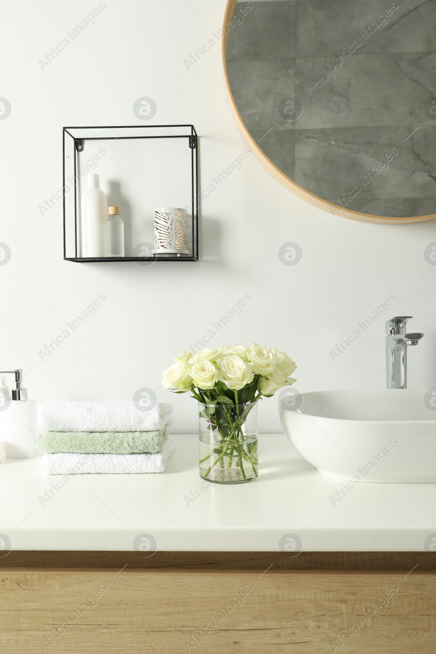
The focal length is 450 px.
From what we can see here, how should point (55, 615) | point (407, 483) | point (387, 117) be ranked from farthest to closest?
point (387, 117), point (407, 483), point (55, 615)

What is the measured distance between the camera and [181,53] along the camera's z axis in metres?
1.14

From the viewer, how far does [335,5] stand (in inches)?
43.8

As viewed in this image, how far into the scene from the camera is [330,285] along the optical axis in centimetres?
115

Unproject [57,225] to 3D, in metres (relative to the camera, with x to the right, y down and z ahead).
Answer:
(-0.42, -0.26, 1.17)

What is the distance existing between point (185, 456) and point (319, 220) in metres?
0.67

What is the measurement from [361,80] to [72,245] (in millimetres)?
843

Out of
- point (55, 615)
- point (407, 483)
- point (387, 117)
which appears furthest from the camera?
point (387, 117)

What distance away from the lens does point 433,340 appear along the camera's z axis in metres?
1.14

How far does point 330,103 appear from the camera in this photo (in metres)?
1.12

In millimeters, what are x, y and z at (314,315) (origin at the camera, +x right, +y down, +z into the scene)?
(248, -29, 1158)

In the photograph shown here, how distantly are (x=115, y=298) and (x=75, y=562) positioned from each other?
65 centimetres

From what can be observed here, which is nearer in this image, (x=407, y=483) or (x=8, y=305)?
(x=407, y=483)

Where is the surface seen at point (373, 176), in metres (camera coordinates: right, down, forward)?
(0.39, -0.38, 1.12)

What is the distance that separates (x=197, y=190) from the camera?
115 centimetres

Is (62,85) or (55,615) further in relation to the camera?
(62,85)

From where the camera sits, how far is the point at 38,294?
118 cm

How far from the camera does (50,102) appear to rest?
1171 millimetres

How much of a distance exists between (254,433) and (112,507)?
0.96 feet

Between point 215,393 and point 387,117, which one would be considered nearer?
point 215,393

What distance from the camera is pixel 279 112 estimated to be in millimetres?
1126

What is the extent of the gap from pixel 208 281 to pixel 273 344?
235 mm

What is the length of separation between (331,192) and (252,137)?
24 cm
